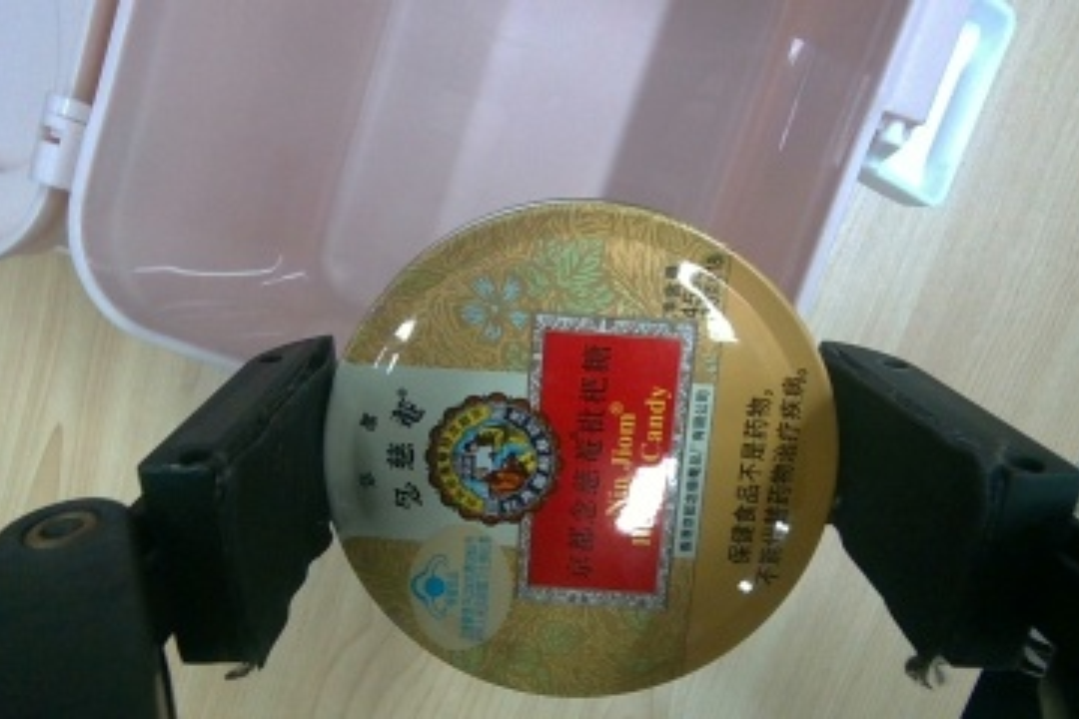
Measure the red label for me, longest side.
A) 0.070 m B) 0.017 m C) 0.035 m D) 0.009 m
C)
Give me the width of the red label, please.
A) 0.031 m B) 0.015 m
B)
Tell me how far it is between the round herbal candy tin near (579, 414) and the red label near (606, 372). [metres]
0.007 m
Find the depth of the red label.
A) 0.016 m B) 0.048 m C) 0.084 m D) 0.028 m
C)
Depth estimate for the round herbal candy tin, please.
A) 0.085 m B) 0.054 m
A)
